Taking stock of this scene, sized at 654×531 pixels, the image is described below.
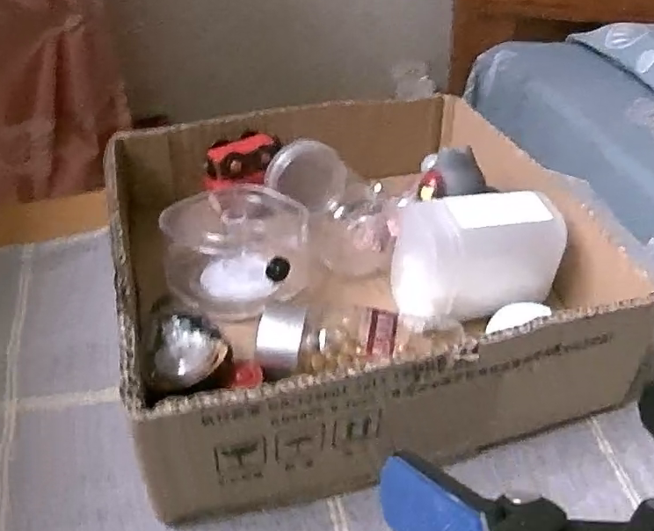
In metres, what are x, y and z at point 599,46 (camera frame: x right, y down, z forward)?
(0.537, -0.408, 1.127)

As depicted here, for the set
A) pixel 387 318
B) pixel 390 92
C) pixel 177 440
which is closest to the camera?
pixel 177 440

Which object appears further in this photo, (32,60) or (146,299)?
(32,60)

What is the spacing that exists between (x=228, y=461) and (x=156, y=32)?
3.615 feet

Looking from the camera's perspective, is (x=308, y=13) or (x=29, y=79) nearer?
(x=29, y=79)

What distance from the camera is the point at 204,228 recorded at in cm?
34.6

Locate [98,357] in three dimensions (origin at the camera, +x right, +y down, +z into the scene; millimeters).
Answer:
(-126, 51, 345)

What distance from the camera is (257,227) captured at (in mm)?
351

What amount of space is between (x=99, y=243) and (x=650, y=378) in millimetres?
366

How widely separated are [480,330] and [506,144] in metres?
0.133

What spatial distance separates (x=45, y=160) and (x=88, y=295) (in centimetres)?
55.0

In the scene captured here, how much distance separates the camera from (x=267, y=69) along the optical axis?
4.246ft

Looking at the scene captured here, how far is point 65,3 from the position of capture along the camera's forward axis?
32.28 inches

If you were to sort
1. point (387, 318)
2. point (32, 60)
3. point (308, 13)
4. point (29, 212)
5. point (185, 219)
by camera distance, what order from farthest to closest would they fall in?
point (308, 13)
point (32, 60)
point (29, 212)
point (185, 219)
point (387, 318)

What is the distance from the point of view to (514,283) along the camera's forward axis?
336 millimetres

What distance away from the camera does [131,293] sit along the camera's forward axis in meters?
0.296

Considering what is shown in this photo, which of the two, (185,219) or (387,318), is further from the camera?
(185,219)

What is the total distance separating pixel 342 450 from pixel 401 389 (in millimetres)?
38

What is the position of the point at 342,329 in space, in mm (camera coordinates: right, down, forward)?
(7, 28, 294)

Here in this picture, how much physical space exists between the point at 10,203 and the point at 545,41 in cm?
101.7

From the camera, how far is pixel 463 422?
0.282m

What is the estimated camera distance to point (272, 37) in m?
1.259

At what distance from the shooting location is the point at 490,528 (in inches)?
3.90
